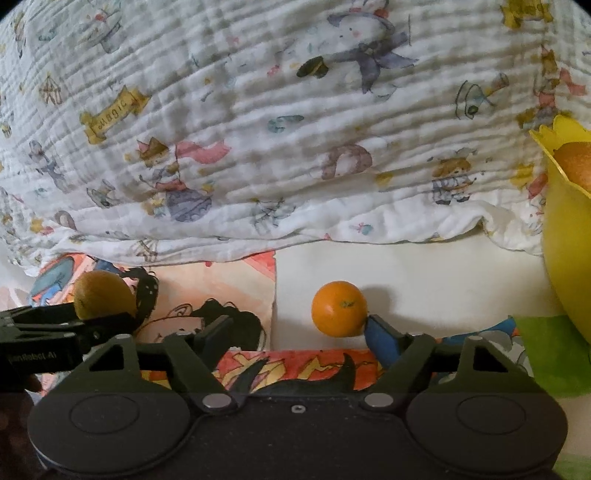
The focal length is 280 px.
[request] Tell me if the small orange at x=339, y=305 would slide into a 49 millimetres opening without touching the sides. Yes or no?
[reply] yes
